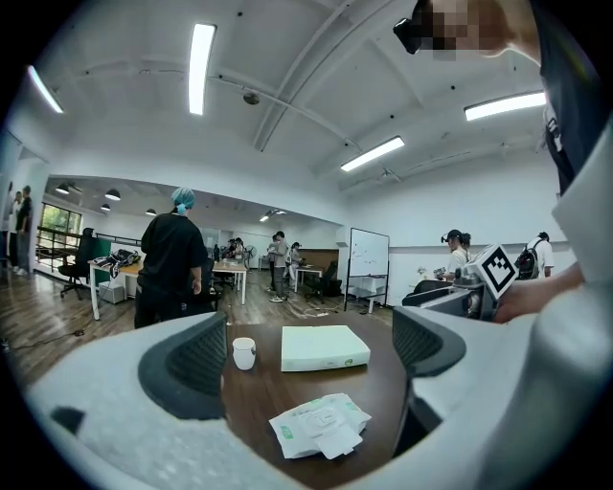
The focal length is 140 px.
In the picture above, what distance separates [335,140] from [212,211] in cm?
447.6

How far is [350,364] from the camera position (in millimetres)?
427

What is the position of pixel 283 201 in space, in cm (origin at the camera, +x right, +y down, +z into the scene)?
(-63.4, -95.6, 321.8)

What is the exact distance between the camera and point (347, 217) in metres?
4.262

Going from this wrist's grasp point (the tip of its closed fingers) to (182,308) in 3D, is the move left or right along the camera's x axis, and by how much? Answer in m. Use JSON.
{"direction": "left", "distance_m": 1.370}

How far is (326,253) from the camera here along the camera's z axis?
488.0cm

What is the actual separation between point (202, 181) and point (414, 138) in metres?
4.092

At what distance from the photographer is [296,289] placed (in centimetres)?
418.9

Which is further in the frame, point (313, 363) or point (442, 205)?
point (442, 205)

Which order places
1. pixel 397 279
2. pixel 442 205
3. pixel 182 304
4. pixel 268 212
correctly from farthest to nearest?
pixel 268 212, pixel 397 279, pixel 442 205, pixel 182 304

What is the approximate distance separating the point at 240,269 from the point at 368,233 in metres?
2.730

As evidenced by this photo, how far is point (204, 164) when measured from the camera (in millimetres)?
2307

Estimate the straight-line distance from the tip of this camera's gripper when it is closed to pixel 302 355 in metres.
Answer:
0.455

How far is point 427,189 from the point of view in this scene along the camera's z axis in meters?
2.546

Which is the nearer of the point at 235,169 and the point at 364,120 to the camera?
the point at 364,120

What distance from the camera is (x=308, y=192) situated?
3.619m

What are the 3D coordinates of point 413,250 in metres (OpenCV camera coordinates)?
(2.237, 0.161, 2.769)

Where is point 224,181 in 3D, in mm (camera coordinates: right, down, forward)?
(-1741, -1250, 2546)

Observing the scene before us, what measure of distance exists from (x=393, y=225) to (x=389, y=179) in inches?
46.53

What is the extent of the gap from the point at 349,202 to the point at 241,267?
3600 millimetres

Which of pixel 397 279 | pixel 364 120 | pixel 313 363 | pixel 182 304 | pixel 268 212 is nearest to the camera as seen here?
pixel 313 363

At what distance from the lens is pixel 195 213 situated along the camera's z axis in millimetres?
4145

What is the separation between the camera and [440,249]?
2288 millimetres

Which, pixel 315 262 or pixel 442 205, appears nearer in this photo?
pixel 442 205

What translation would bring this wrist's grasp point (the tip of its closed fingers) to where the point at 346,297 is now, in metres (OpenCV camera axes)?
(0.685, 1.008, 2.566)

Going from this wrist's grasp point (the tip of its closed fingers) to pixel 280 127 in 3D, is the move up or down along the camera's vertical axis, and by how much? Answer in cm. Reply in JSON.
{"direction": "up", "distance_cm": 229.8}

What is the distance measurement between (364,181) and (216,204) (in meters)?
4.784
